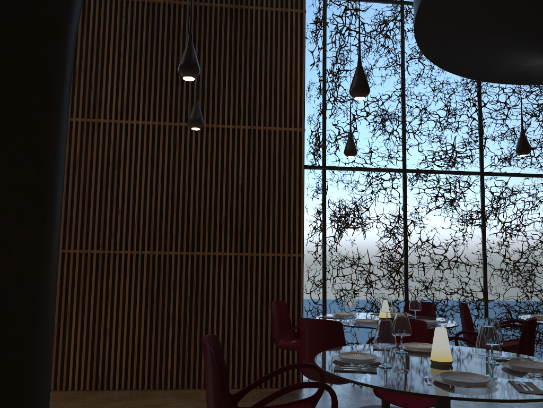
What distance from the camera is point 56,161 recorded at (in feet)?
4.91

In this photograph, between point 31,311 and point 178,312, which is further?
point 178,312

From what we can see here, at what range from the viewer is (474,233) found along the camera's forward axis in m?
7.83

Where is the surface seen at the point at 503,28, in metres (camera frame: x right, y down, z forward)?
(2.23, -1.80, 4.52)

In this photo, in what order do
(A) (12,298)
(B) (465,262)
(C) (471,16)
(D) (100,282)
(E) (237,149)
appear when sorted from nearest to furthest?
(A) (12,298) < (C) (471,16) < (D) (100,282) < (E) (237,149) < (B) (465,262)

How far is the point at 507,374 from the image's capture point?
2826 mm

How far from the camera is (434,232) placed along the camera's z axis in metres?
7.76

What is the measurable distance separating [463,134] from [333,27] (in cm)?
285

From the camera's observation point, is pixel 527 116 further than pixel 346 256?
Yes

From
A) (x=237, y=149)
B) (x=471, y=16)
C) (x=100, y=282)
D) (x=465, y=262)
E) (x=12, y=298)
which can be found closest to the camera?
(x=12, y=298)

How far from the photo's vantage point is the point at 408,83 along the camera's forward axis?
7.98 meters

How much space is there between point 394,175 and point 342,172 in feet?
2.74

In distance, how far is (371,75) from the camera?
7.93 m

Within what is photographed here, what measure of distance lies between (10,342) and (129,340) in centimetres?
566

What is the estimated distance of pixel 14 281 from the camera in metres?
1.37

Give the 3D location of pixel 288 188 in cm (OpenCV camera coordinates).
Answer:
(25, -42, 710)

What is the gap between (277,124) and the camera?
7179 millimetres

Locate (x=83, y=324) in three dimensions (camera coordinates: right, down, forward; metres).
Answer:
(-2.66, 1.53, 6.64)

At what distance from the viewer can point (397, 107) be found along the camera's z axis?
26.0ft

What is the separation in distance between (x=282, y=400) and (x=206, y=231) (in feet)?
8.42

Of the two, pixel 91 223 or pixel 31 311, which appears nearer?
pixel 31 311

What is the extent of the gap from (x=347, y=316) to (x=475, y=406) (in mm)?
2056

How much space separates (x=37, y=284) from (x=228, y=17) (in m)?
6.72
